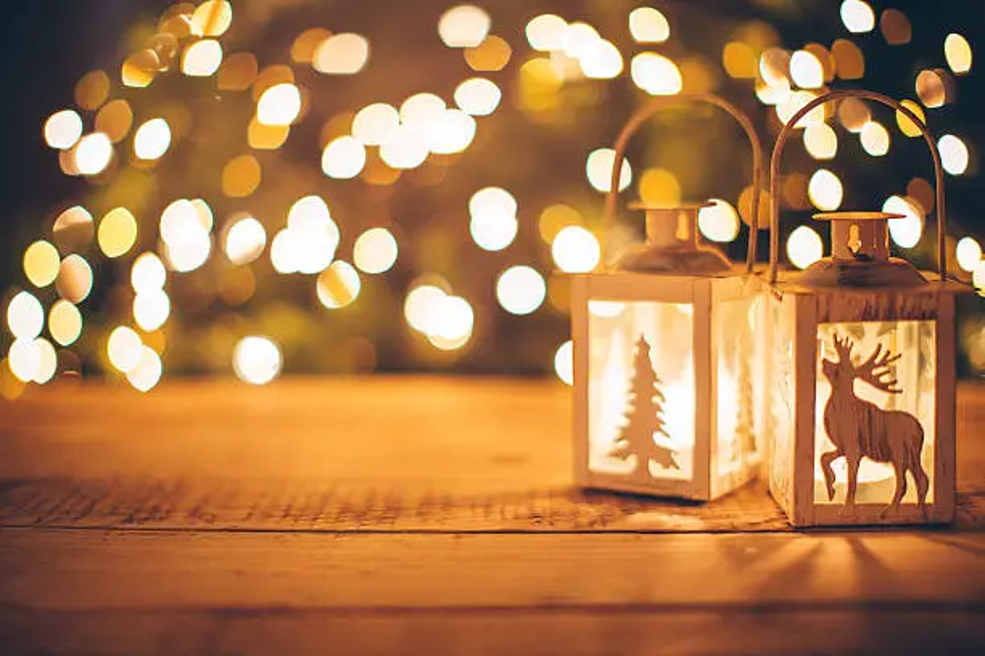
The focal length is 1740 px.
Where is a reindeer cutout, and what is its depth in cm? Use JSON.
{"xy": [869, 425], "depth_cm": 66.9}
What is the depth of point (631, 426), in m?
0.725
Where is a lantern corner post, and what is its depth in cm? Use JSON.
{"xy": [945, 412], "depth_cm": 67.5}
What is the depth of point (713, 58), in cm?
92.1
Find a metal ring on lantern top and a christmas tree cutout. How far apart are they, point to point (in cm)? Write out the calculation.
Metal ring on lantern top: at (863, 97), depth ≈ 69.4 cm
Christmas tree cutout: at (644, 418), depth ≈ 72.1 cm
Difference in the image plane ≈ 15.5 cm
Depth difference = 72.1 - 69.4 = 2.7 cm
Distance = √(difference in the image plane² + depth difference²) = √(15.5² + 2.7²) = 15.7 cm
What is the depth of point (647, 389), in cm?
72.1
